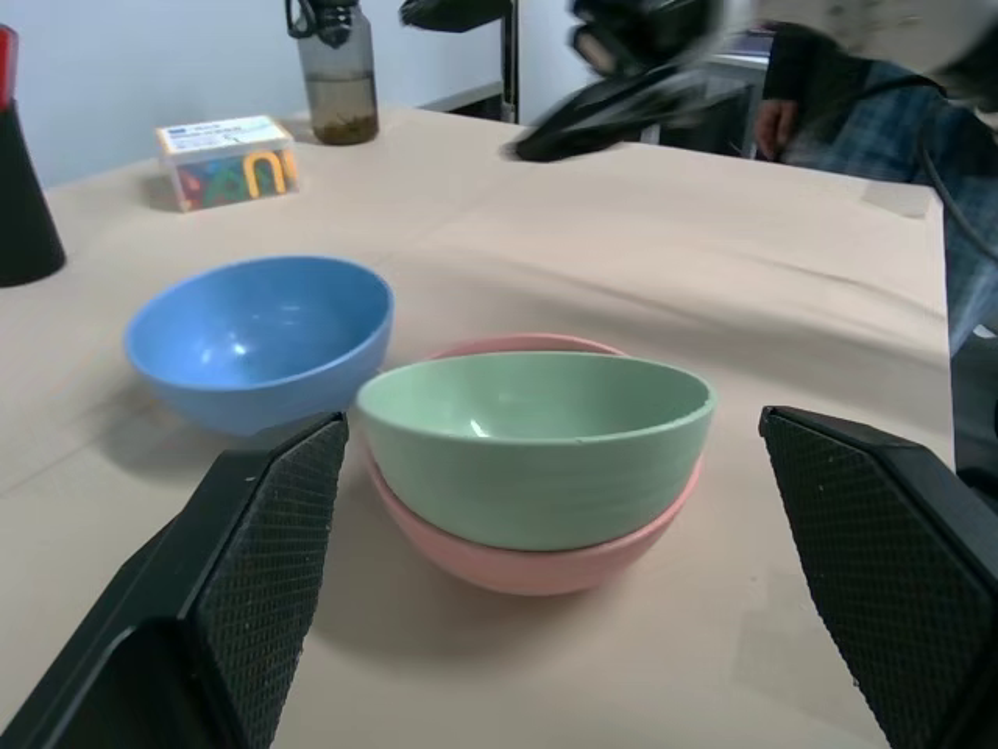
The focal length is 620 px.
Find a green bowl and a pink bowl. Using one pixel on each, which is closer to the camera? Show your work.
Green bowl: at (534, 445), depth: about 17.8 cm
Pink bowl: at (530, 560), depth: about 19.8 cm
Compare the depths: 17.8 < 19.8
Closer: green bowl
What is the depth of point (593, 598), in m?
0.245
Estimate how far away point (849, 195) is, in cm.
61.5
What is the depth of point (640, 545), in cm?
20.7
